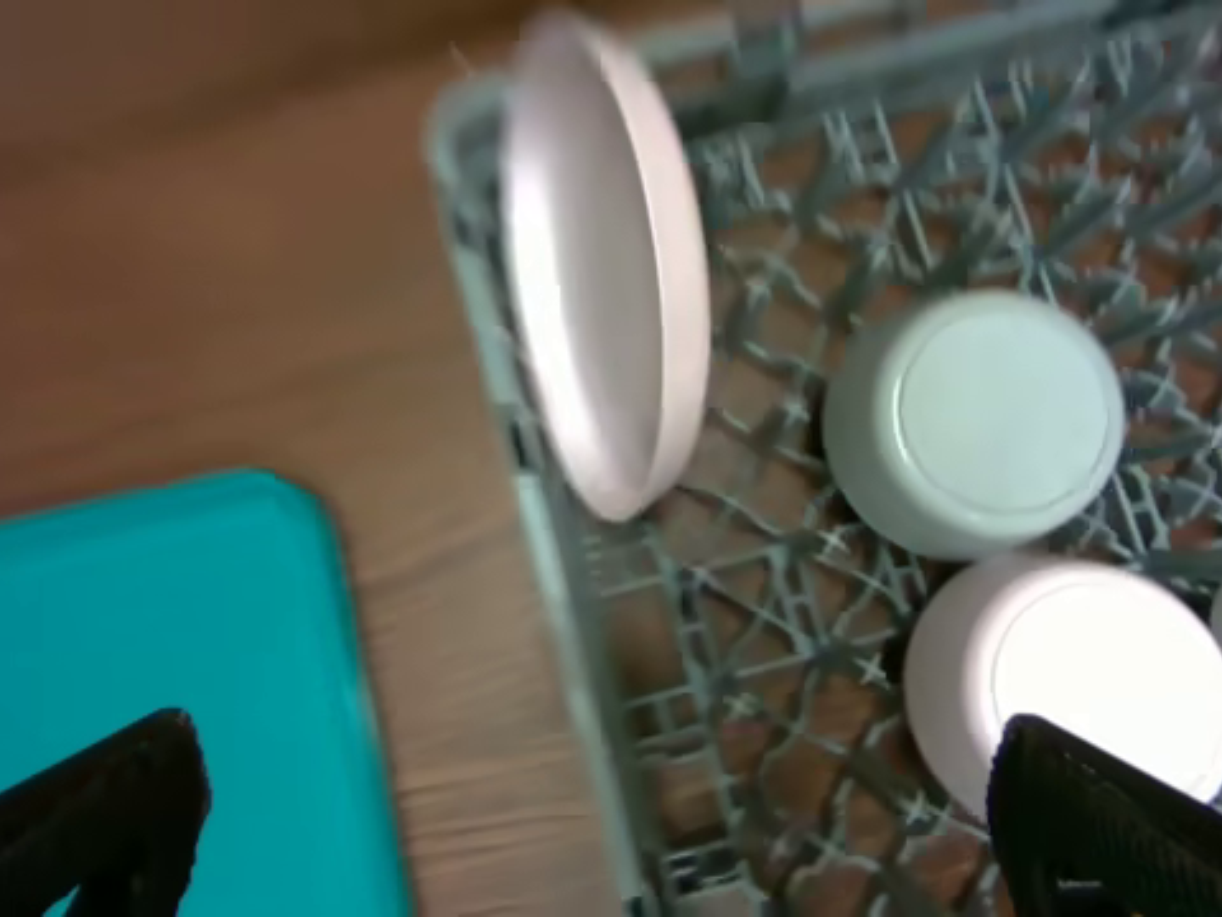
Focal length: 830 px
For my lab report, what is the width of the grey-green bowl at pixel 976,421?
Roughly 11.1 cm.
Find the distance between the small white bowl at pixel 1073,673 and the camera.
Roughly 30.0 cm.
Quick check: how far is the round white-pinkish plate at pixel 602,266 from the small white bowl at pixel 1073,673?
Roughly 23.2 cm.
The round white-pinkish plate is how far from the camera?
Roughly 32.6 cm.
